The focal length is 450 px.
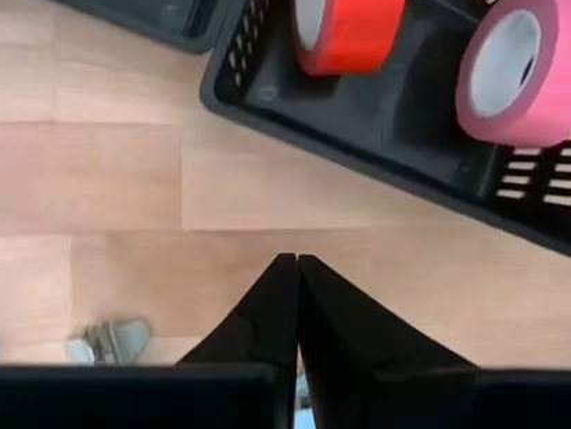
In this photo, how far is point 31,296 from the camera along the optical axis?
7.36 inches

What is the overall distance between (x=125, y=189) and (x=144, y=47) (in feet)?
0.20

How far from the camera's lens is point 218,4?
18.9cm

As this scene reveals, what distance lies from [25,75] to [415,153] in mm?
177

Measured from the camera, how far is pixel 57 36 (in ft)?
0.59

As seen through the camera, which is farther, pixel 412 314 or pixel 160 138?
pixel 412 314

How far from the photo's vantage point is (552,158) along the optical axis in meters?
0.20

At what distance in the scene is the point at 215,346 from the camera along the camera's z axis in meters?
0.06

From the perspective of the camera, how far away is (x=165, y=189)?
0.20 meters

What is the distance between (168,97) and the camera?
193 millimetres

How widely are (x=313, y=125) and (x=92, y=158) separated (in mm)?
99

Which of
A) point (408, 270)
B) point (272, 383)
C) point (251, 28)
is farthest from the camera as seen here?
point (408, 270)

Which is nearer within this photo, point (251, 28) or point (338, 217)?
point (251, 28)

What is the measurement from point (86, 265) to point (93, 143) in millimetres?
53

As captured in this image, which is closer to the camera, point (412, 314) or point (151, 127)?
point (151, 127)

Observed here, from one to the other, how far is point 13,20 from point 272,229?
0.465 ft

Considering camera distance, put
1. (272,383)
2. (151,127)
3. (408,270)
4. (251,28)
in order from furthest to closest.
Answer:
(408,270), (151,127), (251,28), (272,383)

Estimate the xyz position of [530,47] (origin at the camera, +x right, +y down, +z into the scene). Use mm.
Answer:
(93, -64, 175)

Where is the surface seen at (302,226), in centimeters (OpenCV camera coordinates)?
(0.7, 0.6, 20.8)

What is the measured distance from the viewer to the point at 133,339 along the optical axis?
0.19 m

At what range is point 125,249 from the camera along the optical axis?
193mm

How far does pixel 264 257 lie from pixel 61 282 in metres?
0.09

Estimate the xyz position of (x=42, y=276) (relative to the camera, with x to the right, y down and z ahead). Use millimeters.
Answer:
(-105, 27, 187)
